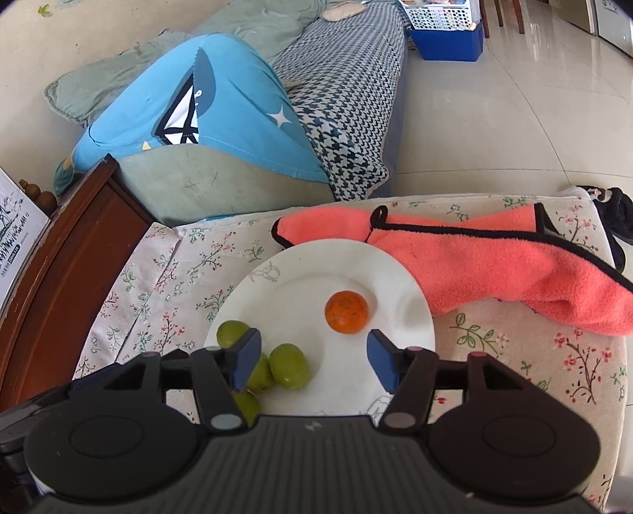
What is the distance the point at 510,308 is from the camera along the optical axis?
0.593 ft

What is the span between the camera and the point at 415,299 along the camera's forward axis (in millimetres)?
193

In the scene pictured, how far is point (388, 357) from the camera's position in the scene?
0.317ft

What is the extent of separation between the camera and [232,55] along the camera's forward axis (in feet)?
0.74

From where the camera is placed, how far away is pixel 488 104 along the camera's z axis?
2.715 ft

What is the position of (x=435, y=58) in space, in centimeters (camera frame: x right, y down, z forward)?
(66.1, -111.4, 118.5)

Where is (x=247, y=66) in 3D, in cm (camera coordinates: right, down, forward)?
(-6.4, -19.7, 23.8)

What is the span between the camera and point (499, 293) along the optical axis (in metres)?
0.16

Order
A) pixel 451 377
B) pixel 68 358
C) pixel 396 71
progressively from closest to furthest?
pixel 451 377 < pixel 68 358 < pixel 396 71

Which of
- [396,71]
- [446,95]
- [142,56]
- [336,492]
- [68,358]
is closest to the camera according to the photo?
[336,492]

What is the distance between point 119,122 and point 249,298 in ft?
0.98

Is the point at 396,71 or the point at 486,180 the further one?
the point at 396,71

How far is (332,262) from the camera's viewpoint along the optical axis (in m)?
0.25

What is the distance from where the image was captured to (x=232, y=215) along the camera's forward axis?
0.42 metres

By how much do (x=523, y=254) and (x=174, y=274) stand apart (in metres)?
0.41

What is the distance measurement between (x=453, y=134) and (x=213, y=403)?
1.00 meters

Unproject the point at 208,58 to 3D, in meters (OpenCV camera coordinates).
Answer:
(-0.101, -0.202, 0.222)

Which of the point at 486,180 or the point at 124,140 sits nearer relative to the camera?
the point at 124,140

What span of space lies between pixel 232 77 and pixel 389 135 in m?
0.54

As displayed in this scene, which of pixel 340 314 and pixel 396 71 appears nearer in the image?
pixel 340 314

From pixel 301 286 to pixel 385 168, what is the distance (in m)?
0.36

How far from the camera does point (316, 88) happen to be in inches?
17.42

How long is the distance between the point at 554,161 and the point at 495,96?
0.45 m
